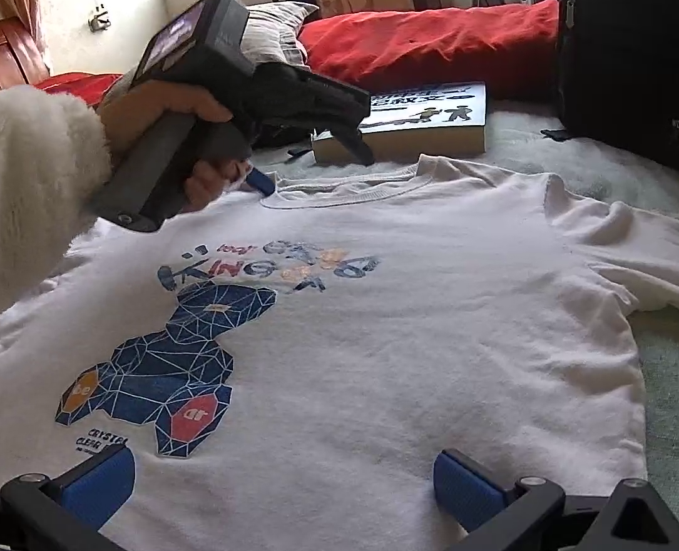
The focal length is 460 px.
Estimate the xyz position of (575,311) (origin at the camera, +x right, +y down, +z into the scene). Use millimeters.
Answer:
(112, 13, 201)

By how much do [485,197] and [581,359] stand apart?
0.175 meters

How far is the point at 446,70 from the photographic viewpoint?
66.0 centimetres

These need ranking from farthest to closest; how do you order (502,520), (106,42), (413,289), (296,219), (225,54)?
(106,42), (296,219), (225,54), (413,289), (502,520)

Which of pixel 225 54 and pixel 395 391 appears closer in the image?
pixel 395 391

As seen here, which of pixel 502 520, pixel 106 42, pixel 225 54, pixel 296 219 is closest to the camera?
pixel 502 520

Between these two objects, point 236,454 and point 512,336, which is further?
point 512,336

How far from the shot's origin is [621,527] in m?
0.070

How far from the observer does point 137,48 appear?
83.68 inches

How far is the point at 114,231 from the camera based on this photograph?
41.5cm

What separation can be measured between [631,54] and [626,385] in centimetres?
44.2

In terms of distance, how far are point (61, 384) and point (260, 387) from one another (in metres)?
0.121

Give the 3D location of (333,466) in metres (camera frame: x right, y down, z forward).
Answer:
(-0.001, 0.066, 0.153)

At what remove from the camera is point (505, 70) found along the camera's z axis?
2.081ft

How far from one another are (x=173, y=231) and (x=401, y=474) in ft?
0.964

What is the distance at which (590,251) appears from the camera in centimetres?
24.3

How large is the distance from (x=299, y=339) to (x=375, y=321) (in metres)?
0.037

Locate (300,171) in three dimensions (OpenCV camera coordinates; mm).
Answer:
(-38, -108, 473)

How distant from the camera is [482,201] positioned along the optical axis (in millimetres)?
322

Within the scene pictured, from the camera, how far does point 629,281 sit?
0.683ft

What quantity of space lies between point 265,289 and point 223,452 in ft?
0.368

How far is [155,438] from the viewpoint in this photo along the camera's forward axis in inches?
6.89

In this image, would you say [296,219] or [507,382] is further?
[296,219]
